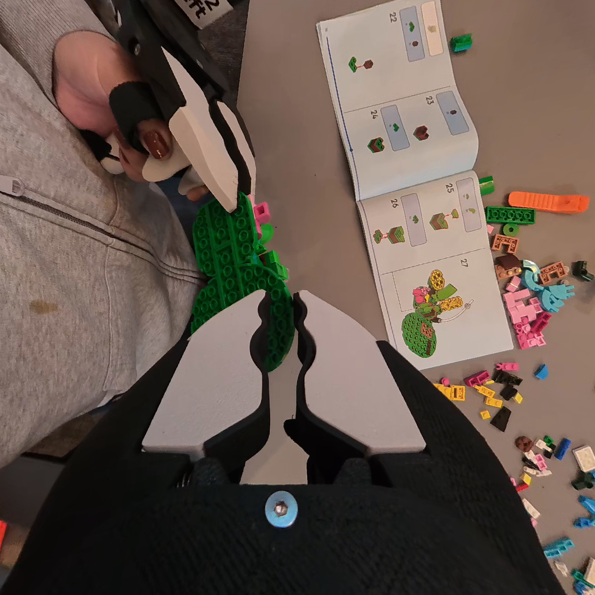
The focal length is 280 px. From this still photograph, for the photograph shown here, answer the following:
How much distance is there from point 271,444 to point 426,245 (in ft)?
0.923

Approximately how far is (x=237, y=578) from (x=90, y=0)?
330 mm

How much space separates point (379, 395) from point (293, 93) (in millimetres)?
352

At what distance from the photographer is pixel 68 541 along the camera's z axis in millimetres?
45

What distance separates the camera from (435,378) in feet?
1.041

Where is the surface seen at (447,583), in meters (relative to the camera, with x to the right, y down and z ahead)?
(0.022, 0.042, 0.040)

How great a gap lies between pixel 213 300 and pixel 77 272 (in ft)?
0.423

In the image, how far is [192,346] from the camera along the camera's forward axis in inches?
3.54

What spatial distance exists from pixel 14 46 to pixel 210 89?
0.425 feet

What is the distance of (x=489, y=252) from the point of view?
12.44 inches

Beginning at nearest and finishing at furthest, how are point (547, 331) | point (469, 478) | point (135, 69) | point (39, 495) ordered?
point (469, 478)
point (135, 69)
point (547, 331)
point (39, 495)

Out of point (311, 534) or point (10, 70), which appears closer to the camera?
point (311, 534)

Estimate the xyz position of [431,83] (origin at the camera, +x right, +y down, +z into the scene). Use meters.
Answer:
(0.139, -0.223, 0.319)

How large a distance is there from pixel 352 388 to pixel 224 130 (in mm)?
183

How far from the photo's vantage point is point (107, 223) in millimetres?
234

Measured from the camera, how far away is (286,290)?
14.8 centimetres

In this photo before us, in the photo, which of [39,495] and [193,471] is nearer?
[193,471]

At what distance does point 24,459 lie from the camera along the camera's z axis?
35.4cm

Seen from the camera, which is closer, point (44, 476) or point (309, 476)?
point (309, 476)

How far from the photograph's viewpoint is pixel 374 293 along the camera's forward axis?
0.320 meters

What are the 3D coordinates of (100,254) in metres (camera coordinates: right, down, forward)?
(-0.164, -0.035, 0.231)

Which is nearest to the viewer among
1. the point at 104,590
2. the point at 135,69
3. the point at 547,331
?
the point at 104,590

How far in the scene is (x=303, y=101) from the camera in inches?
12.72
